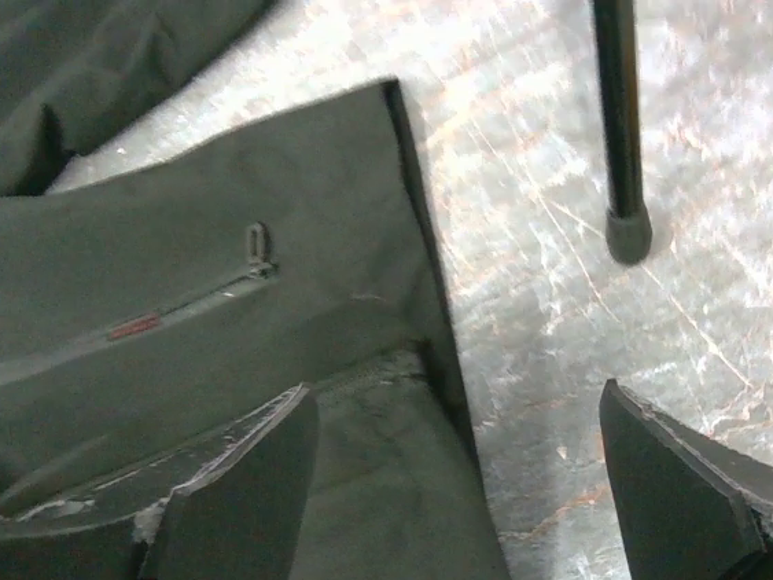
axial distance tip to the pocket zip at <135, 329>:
11.5 cm.
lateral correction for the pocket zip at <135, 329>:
Left.
